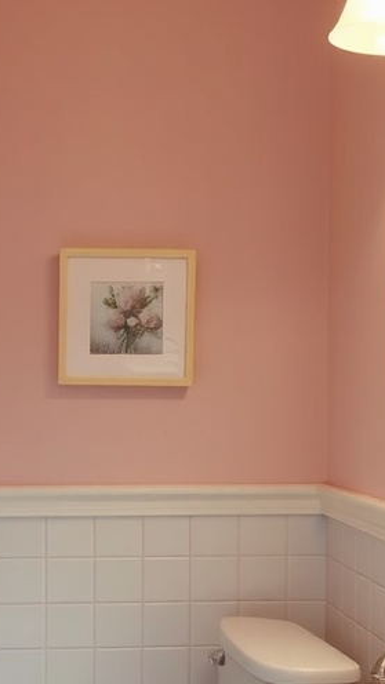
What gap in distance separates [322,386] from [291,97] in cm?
72

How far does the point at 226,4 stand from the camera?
282 centimetres

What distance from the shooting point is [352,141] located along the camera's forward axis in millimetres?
2618

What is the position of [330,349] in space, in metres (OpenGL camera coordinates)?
(0.34, -0.02, -2.77)

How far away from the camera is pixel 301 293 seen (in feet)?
9.19

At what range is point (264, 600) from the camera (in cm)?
271

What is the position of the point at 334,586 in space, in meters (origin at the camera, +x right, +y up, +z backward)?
(0.35, -0.60, -2.65)

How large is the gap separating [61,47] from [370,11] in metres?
1.14

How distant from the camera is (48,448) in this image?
268 cm

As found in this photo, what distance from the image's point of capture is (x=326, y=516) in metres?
2.71

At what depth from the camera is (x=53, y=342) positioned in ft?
8.84

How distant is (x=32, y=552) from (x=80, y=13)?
51.7 inches

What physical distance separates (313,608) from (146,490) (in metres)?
0.53

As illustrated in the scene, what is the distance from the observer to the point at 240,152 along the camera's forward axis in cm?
280

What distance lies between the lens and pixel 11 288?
8.85ft

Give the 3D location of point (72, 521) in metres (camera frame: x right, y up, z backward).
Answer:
(-0.29, -0.44, -2.65)

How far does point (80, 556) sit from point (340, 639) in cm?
66

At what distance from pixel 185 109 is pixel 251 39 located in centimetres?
24
